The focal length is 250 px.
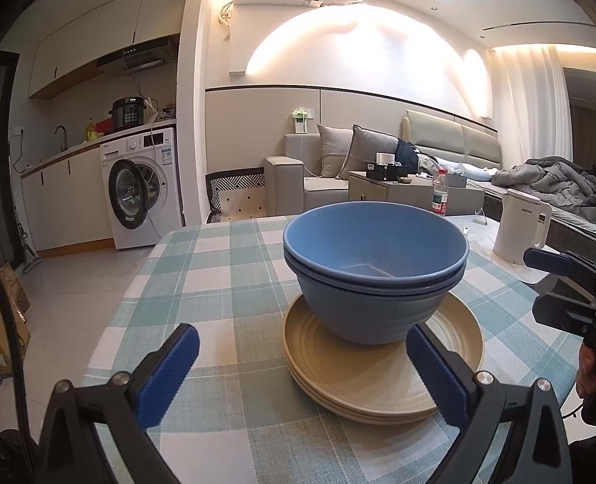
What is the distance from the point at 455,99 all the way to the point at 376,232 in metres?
3.30

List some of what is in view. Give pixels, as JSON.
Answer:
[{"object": "white kettle", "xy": [521, 227]}]

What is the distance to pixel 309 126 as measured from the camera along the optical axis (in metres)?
2.10

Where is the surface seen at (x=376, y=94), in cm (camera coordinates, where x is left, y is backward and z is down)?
(-78.2, -209.6, -150.6)

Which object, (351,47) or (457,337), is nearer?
(457,337)

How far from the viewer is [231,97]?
1.87 meters

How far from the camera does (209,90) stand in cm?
180.1

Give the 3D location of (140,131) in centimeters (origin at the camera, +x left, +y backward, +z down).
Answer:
(111.6, -136.7, -79.2)

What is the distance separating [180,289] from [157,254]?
0.565ft

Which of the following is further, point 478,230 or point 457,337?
point 478,230

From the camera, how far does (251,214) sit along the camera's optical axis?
7.302 ft

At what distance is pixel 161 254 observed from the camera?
1.526 ft

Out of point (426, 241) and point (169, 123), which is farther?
point (169, 123)

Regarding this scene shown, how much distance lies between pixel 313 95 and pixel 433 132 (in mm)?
1360

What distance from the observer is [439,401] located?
6.8 cm

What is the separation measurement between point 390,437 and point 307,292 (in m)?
0.14

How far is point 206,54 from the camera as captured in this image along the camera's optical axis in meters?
1.64

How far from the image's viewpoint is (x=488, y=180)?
6.605ft
